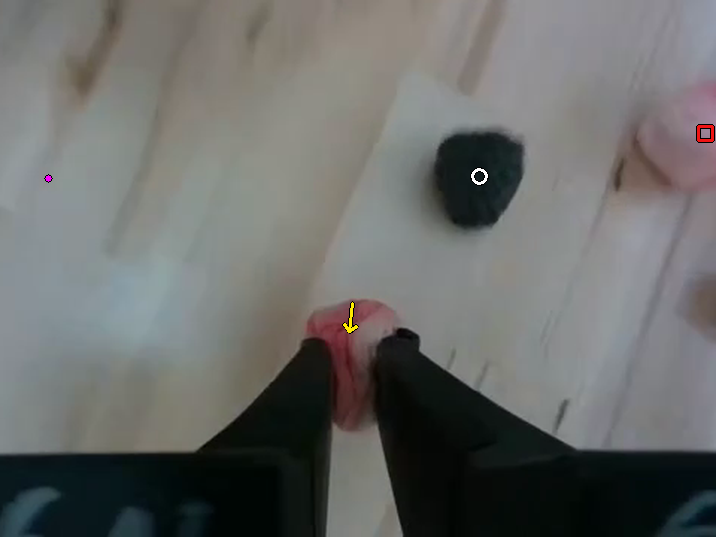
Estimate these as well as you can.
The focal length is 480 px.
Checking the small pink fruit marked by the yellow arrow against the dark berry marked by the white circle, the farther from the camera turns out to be the dark berry.
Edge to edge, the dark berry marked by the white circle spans 2.4 cm.
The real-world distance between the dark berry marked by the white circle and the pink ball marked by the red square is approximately 6.9 cm.
